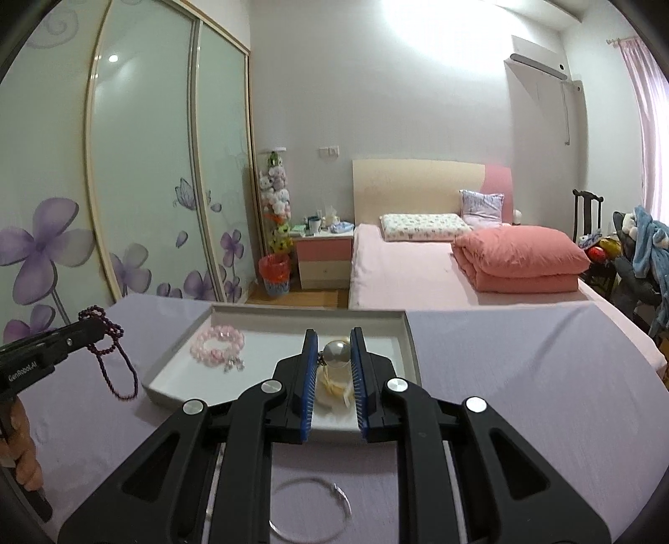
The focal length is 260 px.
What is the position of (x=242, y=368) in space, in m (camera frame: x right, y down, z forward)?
(-0.125, 0.133, 0.321)

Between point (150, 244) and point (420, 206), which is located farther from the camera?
point (420, 206)

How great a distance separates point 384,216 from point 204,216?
1.356 m

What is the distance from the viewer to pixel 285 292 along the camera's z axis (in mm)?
2122

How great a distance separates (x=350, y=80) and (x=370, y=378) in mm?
2412

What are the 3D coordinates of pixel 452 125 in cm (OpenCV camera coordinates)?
(103.6, -127.5, 182.2)

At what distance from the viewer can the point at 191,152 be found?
4.243 feet

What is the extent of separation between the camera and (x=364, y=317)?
0.390 metres

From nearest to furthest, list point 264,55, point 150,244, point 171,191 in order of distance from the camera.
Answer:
point 150,244, point 171,191, point 264,55

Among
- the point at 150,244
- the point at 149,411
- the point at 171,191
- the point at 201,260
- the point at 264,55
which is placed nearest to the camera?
the point at 149,411

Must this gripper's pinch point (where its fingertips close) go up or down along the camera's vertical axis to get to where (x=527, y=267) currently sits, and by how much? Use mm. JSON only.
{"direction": "up", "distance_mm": 54}

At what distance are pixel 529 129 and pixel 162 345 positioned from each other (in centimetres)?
296.1

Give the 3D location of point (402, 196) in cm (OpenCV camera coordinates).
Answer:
(58.0, -63.1, 206.3)

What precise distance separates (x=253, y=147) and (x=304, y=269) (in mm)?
1218

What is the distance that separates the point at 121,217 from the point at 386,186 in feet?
6.258

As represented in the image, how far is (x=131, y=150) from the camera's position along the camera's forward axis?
2.682 ft

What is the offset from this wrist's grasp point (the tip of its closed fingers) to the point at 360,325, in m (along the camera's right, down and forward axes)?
(0.039, 0.046, 0.259)

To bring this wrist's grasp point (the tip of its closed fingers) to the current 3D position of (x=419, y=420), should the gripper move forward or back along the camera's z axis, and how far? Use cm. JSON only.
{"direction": "back", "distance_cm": 7.2}

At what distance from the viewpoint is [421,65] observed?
5.386ft

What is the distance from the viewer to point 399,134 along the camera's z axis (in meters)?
1.929

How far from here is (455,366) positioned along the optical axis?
0.299 meters

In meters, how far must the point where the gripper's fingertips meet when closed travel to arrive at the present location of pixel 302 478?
0.162

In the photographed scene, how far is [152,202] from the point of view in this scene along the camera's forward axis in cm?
103.5

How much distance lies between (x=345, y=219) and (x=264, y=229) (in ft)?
2.402

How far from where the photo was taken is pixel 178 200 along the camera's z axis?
1.243m

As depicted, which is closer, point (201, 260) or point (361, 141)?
point (201, 260)
